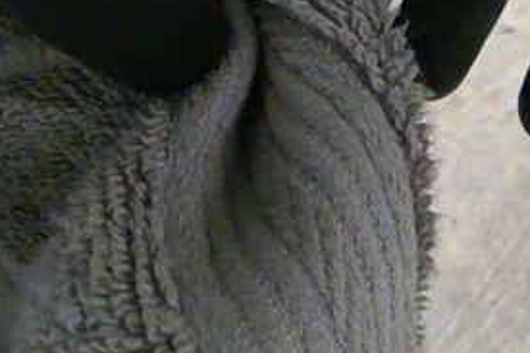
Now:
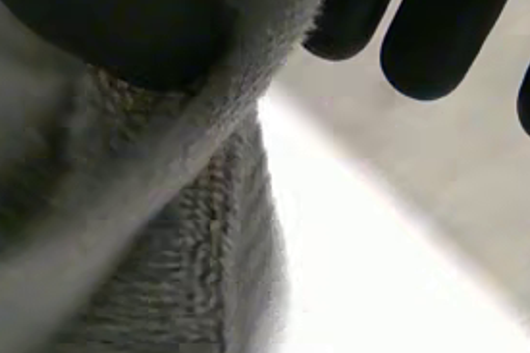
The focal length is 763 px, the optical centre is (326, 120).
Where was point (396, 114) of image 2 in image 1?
out of view
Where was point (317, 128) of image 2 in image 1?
out of view
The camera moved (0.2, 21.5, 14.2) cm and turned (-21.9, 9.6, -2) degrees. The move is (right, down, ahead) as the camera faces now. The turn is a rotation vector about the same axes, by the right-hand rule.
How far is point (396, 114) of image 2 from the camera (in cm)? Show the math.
Match in image 1: out of view, so can't triangulate
Estimated depth ≈ 57.6 cm
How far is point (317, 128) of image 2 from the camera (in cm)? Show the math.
Match in image 1: out of view, so can't triangulate
Estimated depth ≈ 59.6 cm
